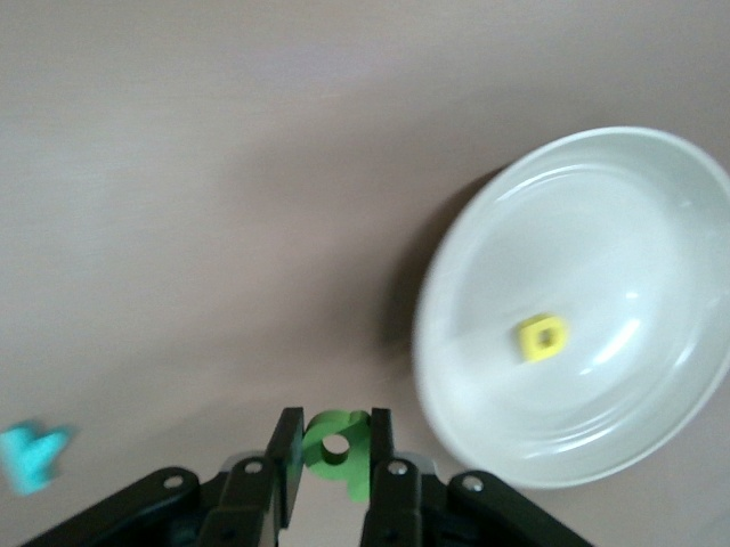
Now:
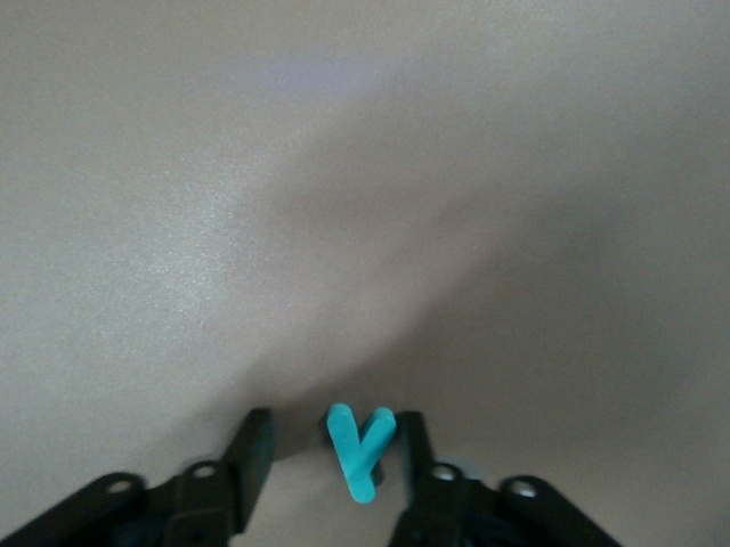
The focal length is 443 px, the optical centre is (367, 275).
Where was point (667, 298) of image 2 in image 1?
[275, 370]
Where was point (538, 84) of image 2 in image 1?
[189, 221]
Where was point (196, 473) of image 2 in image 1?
on the gripper
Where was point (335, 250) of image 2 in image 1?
[25, 314]
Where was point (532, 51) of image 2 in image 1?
[185, 198]
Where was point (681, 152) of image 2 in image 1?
[289, 279]
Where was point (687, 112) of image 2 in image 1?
[294, 254]
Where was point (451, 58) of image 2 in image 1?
[123, 193]
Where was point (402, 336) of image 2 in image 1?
[77, 378]
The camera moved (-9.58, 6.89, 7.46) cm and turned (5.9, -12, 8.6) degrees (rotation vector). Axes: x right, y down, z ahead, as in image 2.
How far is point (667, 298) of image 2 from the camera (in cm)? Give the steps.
Same point in image 1: (275, 370)
Lens distortion: small
Corrected for the turn = (275, 370) rotated by (-5.9, 12, -8.6) degrees = (386, 423)
Parallax in x = 386 - 667 = -281 px
Pixels from centre = 386 - 367 = 19 px
Depth = (focal length * move right - pixels from centre * move ahead) / parallax = (443 * (-9.58) - 19 * 7.46) / (-281) = (-4243.94 - 141.74) / (-281) = -4385.68 / (-281) = 15.6 cm
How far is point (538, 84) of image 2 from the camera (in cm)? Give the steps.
Same point in image 1: (189, 221)
Lens distortion: small
Corrected for the turn = (189, 221) rotated by (-5.9, 12, -8.6) degrees = (288, 287)
Parallax in x = 288 - 538 = -250 px
Pixels from centre = 288 - 367 = -79 px
Depth = (focal length * move right - pixels from centre * move ahead) / parallax = (443 * (-9.58) - (-79) * 7.46) / (-250) = (-4243.94 - (-589.34)) / (-250) = -3654.6 / (-250) = 14.6 cm
